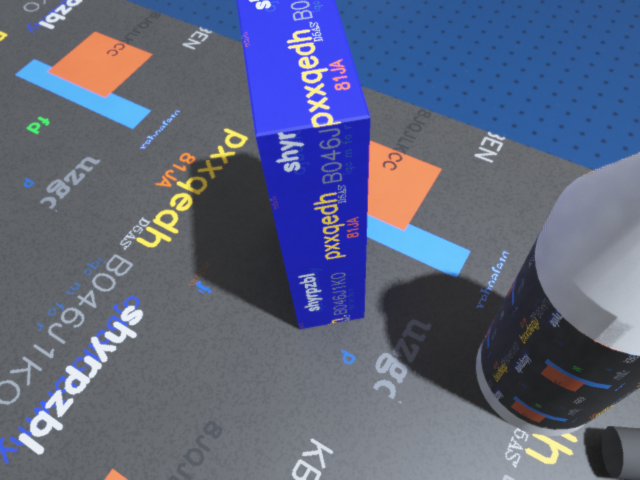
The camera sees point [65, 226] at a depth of 0.383 meters.
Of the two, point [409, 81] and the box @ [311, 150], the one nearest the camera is the box @ [311, 150].
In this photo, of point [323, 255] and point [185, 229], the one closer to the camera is point [323, 255].
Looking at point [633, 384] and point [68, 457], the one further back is point [68, 457].
